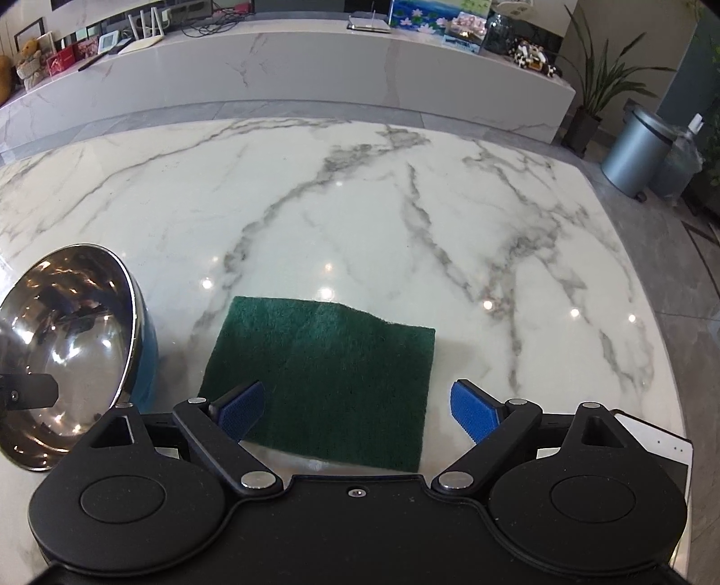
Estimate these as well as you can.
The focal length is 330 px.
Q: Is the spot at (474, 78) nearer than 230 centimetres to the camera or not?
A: Yes.
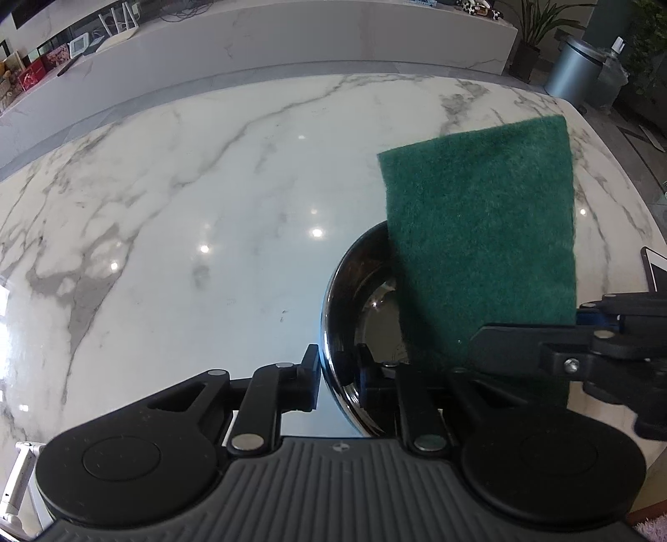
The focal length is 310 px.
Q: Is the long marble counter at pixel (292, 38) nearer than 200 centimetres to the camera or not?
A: Yes.
